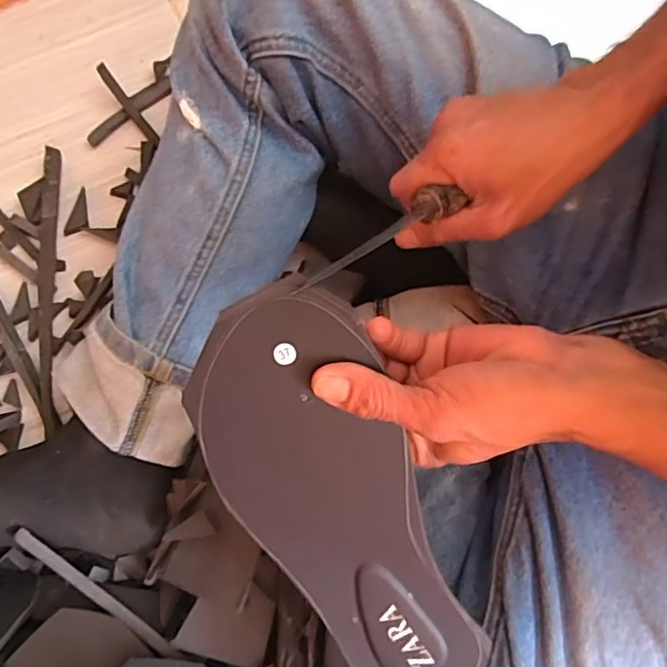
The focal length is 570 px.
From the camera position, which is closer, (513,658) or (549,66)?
(513,658)

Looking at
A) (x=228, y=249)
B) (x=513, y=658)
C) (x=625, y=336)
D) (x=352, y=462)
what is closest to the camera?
(x=352, y=462)

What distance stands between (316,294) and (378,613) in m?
0.183

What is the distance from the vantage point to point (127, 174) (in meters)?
0.510

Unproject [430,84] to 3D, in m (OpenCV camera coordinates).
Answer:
(0.061, -0.160, 0.383)

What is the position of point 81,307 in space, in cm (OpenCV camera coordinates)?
(-21.5, -2.1, 47.1)

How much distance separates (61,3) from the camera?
0.552 metres

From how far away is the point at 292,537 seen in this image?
0.297m

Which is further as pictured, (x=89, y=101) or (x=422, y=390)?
(x=89, y=101)

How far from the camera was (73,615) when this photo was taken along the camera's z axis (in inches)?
14.56

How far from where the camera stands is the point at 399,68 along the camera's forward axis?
37.3 centimetres

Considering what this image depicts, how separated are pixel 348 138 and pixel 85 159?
25.4cm

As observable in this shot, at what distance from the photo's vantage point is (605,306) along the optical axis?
0.384 metres

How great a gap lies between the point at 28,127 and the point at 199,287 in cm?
26.9

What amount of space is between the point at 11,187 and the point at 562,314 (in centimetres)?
47.3

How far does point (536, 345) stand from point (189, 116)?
0.277 meters

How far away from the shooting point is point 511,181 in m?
0.314

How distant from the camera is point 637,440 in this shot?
0.261m

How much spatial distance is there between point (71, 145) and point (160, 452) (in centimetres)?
30.1

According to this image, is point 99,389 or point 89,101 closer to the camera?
point 99,389

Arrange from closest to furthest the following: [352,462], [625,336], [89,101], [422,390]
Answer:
[422,390] < [352,462] < [625,336] < [89,101]

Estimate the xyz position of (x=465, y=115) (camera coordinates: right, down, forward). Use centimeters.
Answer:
(7.2, -11.9, 32.6)

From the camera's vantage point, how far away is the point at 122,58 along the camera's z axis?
54.1cm
